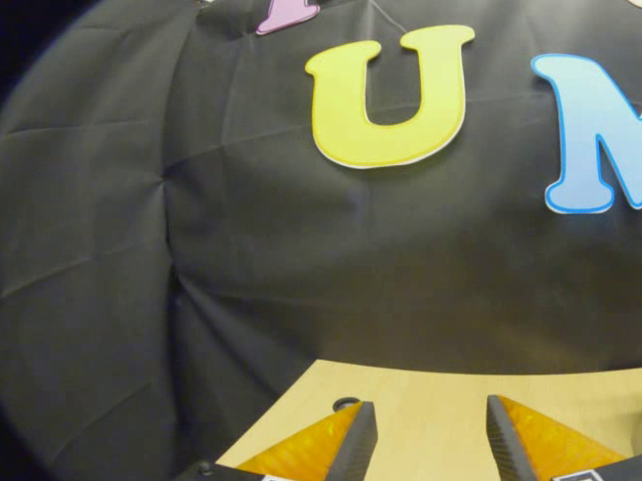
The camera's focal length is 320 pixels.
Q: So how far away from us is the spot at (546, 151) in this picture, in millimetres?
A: 397 mm.
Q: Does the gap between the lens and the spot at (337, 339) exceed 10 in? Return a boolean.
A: True
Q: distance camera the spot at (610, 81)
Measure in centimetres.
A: 29.9 cm.
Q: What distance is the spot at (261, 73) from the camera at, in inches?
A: 25.9 in.
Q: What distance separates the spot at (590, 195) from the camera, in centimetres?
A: 35.8 cm.
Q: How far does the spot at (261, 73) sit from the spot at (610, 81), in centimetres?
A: 73.3 cm.
